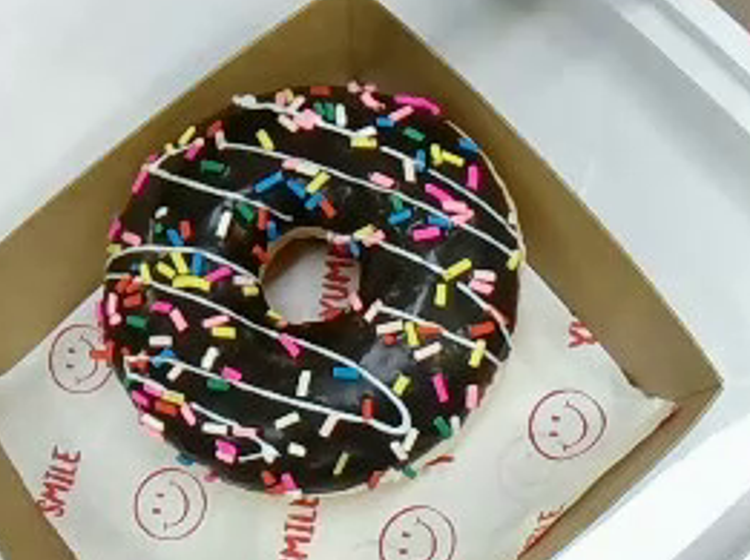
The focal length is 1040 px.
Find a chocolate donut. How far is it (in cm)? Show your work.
Pixel: (323, 406)
Edge pixels: (108, 267), (516, 310)
Size in the image = sqrt((516 - 108)^2 + (310 - 267)^2) = 410 px
Actual size ≈ 8.8 cm
Depth = focal length * actual size / size in the image = 1040 * 8.8 / 410 = 22.3 cm
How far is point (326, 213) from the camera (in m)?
0.217
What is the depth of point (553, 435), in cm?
22.7
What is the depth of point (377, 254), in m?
0.211
